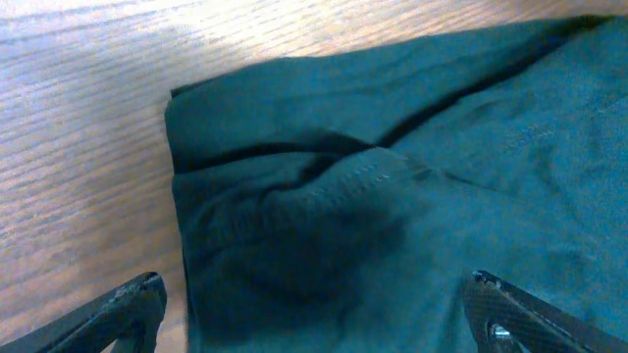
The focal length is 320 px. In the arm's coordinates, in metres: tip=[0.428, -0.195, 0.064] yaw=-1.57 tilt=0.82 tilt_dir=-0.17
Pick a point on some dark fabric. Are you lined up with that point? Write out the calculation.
Dark fabric: at (391, 167)
Going straight down, the gripper lands at: (293, 291)
Offset right in the image: about 0.041 m
Offset up in the image: about 0.055 m
Image right, in the arm's axes = (cos(yaw), sin(yaw)) = (cos(-1.57), sin(-1.57)) = (0.001, -1.000)
Image up, in the arm's axes = (-sin(yaw), cos(yaw)) = (1.000, 0.001)
Move = offset right * image right + offset up * image up = 0.041 * (0.001, -1.000) + 0.055 * (1.000, 0.001) = (0.055, -0.041) m
Goal = tip + move = (0.428, -0.195) + (0.055, -0.041) = (0.483, -0.236) m
Length of the move = sqrt(0.055^2 + (-0.041)^2) = 0.069 m
Lined up (within 0.02 m)? 0.069 >= 0.02, so no
